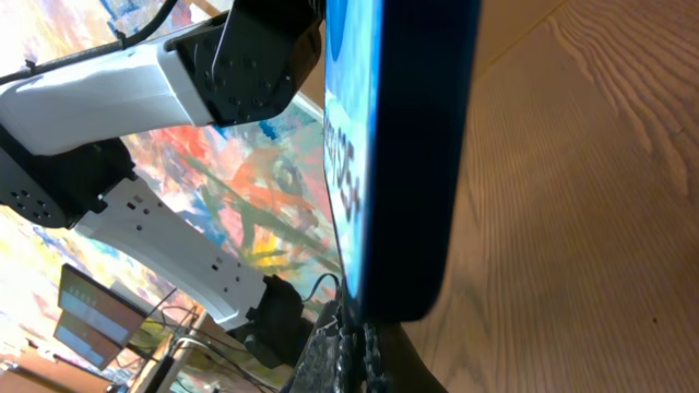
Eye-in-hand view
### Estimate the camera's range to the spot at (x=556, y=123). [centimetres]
Somewhere near 43.9cm.

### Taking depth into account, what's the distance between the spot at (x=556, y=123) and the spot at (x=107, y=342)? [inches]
approx 85.9in

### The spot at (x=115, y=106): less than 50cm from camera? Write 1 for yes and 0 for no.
1

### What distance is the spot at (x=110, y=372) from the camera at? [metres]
It's about 2.297m away.

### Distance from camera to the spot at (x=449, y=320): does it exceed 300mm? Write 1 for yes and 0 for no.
1

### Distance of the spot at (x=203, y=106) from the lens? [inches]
It's 8.1in away.

